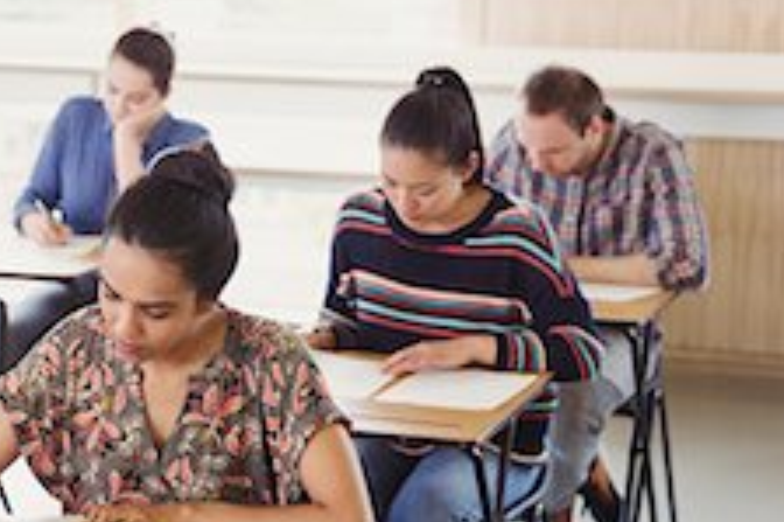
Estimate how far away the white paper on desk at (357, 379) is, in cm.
396.5
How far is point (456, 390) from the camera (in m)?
3.847
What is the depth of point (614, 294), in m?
4.998
